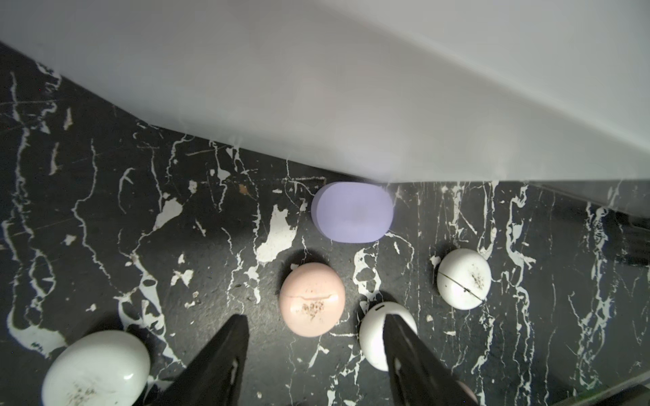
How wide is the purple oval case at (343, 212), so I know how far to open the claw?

~40 millimeters.

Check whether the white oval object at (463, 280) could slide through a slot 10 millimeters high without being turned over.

Nope.

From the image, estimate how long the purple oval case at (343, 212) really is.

~61 millimeters.

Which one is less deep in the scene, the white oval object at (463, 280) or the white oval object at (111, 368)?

The white oval object at (111, 368).

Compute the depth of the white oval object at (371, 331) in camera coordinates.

~179 millimeters.

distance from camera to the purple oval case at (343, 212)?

~156 millimeters.

